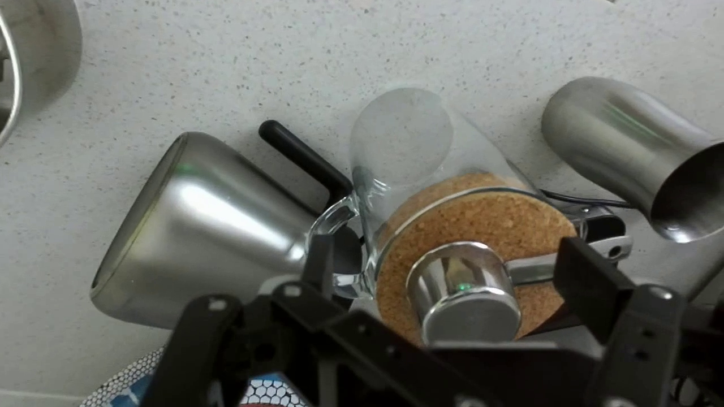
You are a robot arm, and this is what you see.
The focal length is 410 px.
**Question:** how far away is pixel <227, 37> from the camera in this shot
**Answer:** roughly 33.0 cm

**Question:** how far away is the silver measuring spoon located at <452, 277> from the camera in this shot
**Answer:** roughly 18.7 cm

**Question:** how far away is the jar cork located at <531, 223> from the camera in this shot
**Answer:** roughly 20.3 cm

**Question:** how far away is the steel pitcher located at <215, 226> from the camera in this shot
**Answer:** roughly 28.1 cm

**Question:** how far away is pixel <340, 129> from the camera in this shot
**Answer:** roughly 38.2 cm

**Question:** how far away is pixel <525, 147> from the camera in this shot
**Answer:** roughly 41.5 cm

